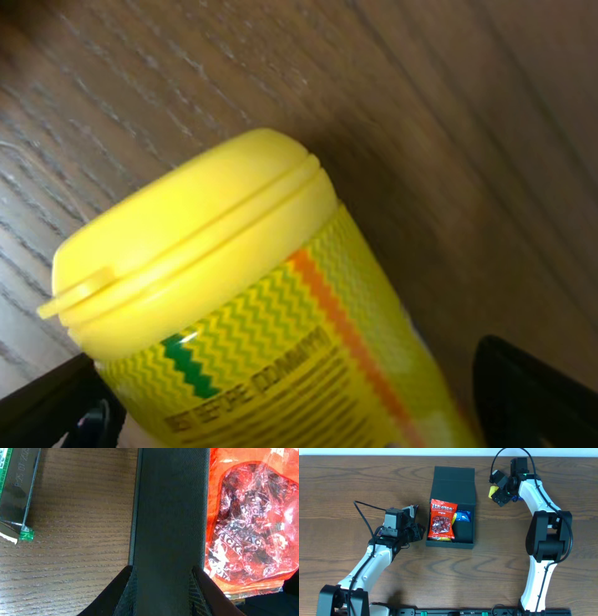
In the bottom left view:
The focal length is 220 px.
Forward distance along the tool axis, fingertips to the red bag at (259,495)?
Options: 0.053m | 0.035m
0.053m
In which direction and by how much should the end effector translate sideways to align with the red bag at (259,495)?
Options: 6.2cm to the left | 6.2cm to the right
6.2cm to the right
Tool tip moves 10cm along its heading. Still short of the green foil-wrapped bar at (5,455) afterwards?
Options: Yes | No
No
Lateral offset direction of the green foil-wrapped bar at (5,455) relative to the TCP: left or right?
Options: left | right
left
